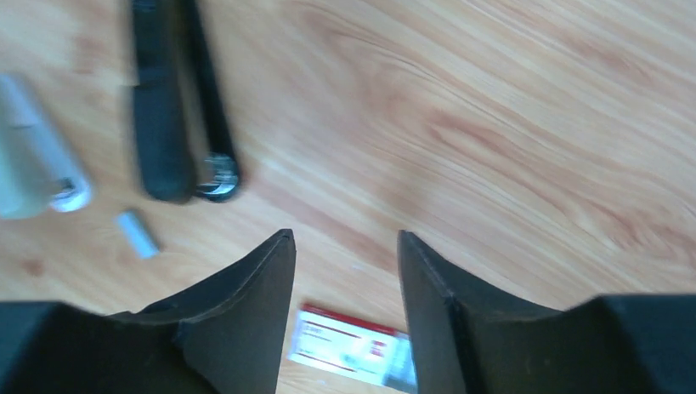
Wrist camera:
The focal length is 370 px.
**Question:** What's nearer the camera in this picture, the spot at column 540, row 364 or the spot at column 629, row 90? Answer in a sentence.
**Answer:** When the spot at column 540, row 364 and the spot at column 629, row 90 are compared by distance to the camera, the closer is the spot at column 540, row 364.

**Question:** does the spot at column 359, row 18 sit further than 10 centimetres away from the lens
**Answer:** Yes

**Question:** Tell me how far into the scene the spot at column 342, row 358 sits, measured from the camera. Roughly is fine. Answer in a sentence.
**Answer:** The depth of the spot at column 342, row 358 is 25 centimetres.

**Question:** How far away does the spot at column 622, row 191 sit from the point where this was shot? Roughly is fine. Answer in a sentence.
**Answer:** The spot at column 622, row 191 appears at a camera distance of 22 centimetres.

